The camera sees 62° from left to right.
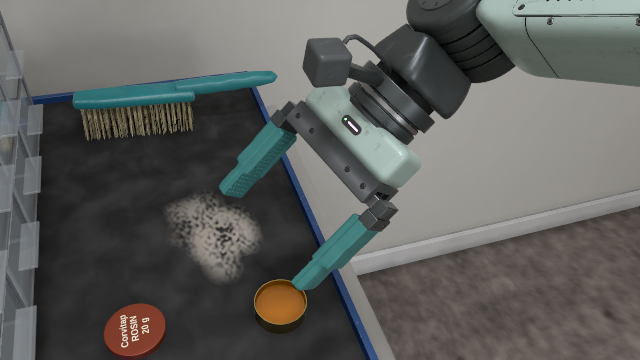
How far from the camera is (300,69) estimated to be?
3.858 ft

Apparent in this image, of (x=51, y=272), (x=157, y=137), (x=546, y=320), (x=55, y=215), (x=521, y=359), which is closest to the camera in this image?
(x=51, y=272)

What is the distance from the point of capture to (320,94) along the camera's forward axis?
410mm

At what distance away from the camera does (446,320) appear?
5.582ft

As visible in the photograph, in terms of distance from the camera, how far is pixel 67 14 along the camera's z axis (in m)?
0.935

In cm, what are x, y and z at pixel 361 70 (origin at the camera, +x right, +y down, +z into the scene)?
(2.8, -7.4, 36.1)

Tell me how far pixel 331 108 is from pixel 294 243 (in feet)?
0.914

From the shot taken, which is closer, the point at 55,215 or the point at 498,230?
the point at 55,215

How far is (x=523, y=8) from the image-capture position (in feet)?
1.035

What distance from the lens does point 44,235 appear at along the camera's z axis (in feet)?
2.061

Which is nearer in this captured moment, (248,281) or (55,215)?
(248,281)

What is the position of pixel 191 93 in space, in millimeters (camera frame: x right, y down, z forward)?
(-181, -122, 755)

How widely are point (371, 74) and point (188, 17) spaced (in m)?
0.740

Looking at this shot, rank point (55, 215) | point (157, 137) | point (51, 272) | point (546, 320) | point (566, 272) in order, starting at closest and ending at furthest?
point (51, 272) < point (55, 215) < point (157, 137) < point (546, 320) < point (566, 272)

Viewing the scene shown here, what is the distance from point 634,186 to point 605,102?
1.987ft

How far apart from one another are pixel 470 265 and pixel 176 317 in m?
1.481

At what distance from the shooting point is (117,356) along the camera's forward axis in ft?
1.718

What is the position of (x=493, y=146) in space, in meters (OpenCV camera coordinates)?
(0.517, -0.100, 1.594)

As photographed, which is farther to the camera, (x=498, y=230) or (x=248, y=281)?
(x=498, y=230)

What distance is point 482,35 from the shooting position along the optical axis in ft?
1.196

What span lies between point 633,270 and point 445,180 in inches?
33.52

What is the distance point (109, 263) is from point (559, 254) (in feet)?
5.709

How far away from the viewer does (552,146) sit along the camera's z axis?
5.561 feet
